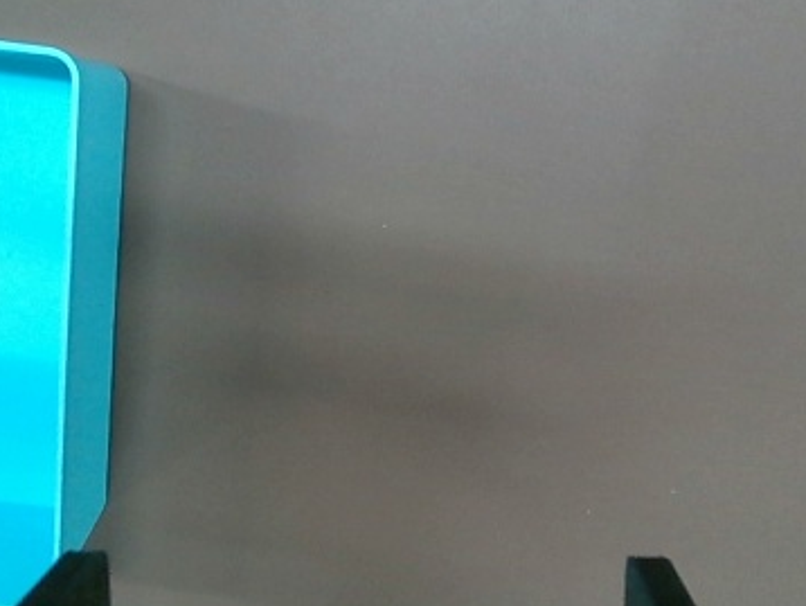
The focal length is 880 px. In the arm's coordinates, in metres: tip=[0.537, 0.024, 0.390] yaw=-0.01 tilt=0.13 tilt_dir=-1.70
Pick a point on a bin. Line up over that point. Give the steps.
Bin: at (95, 305)
Going straight down, the gripper lands at: (418, 203)
Gap right in the image ~ -0.194 m
Gap up in the image ~ -0.050 m
Image right, in the arm's axes = (cos(yaw), sin(yaw)) = (cos(-0.01), sin(-0.01)) = (1.000, -0.010)
Image up, in the arm's axes = (-sin(yaw), cos(yaw)) = (0.010, 1.000)
Move = gap right * image right + gap up * image up = -0.194 * (1.000, -0.010) + (-0.050) * (0.010, 1.000) = (-0.195, -0.048) m
Target = tip + move = (0.537, 0.024) + (-0.195, -0.048) = (0.342, -0.024) m
Length of the move = sqrt((-0.195)**2 + (-0.048)**2) = 0.201 m
Lined up already (within 0.02 m)? 0.201 >= 0.02, so no
